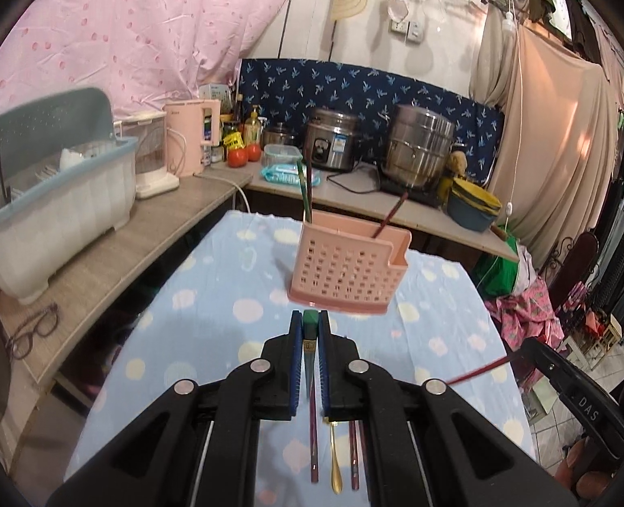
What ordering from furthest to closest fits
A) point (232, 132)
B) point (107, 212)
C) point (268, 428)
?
point (232, 132), point (107, 212), point (268, 428)

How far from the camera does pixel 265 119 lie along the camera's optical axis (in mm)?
1181

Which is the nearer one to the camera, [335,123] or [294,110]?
[335,123]

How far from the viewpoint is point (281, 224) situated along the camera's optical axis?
61.8 cm

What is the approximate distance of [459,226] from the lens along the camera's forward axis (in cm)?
84.9

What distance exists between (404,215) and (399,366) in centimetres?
56.9

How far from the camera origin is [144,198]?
53.7 centimetres

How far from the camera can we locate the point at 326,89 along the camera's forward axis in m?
1.06

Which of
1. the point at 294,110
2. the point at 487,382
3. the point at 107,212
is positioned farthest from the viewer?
the point at 294,110

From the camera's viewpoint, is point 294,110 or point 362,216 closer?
point 362,216

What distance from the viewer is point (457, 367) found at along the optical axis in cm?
35.0

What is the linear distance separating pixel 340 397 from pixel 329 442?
25.3 centimetres

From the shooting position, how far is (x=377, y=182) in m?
1.04

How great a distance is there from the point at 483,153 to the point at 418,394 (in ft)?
4.45

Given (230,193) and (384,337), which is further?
(230,193)

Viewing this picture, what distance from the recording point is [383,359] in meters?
0.35

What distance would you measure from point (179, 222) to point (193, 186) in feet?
0.69

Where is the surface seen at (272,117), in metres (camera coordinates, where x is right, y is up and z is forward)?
(-0.216, 0.753, 1.224)

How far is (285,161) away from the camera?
0.91 metres

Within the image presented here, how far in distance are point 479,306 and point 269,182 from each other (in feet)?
2.42

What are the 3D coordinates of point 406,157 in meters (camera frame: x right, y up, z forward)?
(0.362, 0.366, 0.856)

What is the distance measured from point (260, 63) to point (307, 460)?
1.52 metres

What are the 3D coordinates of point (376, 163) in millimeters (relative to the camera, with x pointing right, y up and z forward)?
(352, 488, 1266)
